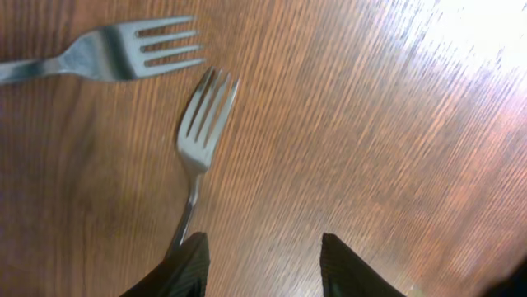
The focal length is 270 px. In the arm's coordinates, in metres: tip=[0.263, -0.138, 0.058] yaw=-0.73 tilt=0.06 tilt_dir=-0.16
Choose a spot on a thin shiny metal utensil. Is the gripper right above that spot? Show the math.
Thin shiny metal utensil: pixel (107, 57)
Spot straight below the gripper: (255, 162)
Error right in the image ≈ -0.073 m
Error up in the image ≈ 0.059 m
Image right, in the arm's axes = (cos(yaw), sin(yaw)) = (cos(-0.73), sin(-0.73)) = (0.745, -0.667)
Image up, in the arm's axes = (-sin(yaw), cos(yaw)) = (0.667, 0.745)
Move = error right × image right + error up × image up = -0.073 × (0.745, -0.667) + 0.059 × (0.667, 0.745) = (-0.015, 0.093) m
Goal = tip + move = (0.263, -0.138) + (-0.015, 0.093) = (0.248, -0.045) m
Length of the move = √((-0.015)² + 0.093²) = 0.094 m
Lined up (within 0.02 m)? 0.094 ≥ 0.02, so no
